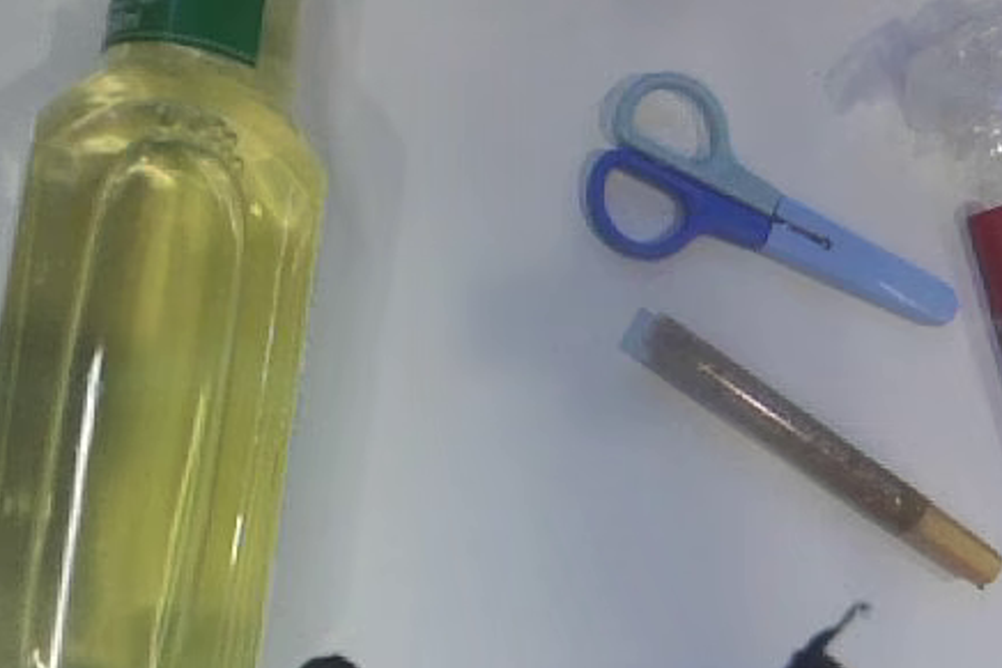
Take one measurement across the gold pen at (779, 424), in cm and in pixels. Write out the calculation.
Actual span ≈ 13.4 cm
Edge pixels: (633, 325), (998, 573)
Apparent span = √((998 − 633)² + (573 − 325)²) = 441 px
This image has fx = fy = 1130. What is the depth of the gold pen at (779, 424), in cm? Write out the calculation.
Distance = focal length × actual span / apparent span = 1130 × 13.4 / 441 = 34.3 cm
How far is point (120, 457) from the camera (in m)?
0.223
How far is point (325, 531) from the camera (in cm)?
29.0
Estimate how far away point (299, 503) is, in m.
0.288
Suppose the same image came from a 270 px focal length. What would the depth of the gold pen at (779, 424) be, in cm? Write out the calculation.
Distance = focal length × actual span / apparent span = 270 × 13.4 / 441 = 8.2 cm
